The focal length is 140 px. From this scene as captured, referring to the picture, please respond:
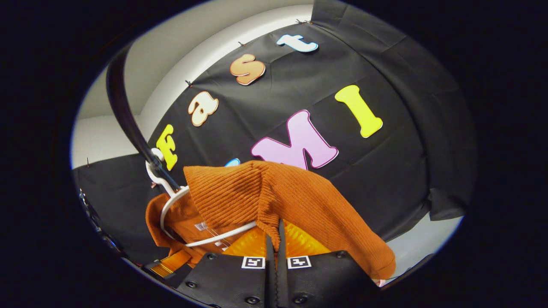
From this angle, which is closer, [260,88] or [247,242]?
[247,242]

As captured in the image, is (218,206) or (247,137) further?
(247,137)

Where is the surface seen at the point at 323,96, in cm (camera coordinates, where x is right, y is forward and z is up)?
(22.6, 55.9, 32.4)

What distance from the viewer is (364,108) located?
1.672ft

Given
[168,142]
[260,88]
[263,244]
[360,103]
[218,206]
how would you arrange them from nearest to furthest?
[263,244] < [218,206] < [360,103] < [260,88] < [168,142]

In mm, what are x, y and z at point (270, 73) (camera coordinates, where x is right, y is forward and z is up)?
(-25, 620, 521)

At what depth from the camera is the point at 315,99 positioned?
569 millimetres

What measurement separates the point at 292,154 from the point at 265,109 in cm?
27.6

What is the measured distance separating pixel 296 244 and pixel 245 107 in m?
0.692

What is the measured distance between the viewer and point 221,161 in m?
0.706

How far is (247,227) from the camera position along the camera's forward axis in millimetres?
122

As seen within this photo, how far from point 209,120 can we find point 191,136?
180mm

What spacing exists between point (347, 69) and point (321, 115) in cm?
37.4

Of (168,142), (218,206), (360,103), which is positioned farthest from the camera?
(168,142)

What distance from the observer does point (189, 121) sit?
0.748m

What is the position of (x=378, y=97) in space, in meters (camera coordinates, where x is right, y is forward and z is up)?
(0.530, 0.484, 0.347)

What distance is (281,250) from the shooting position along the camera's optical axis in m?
0.081

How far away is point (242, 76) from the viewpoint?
2.156ft

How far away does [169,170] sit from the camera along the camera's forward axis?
800 mm

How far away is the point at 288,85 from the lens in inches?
23.67

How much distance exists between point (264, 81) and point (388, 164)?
0.807m

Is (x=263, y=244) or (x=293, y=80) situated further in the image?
(x=293, y=80)

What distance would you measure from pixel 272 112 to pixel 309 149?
0.857ft
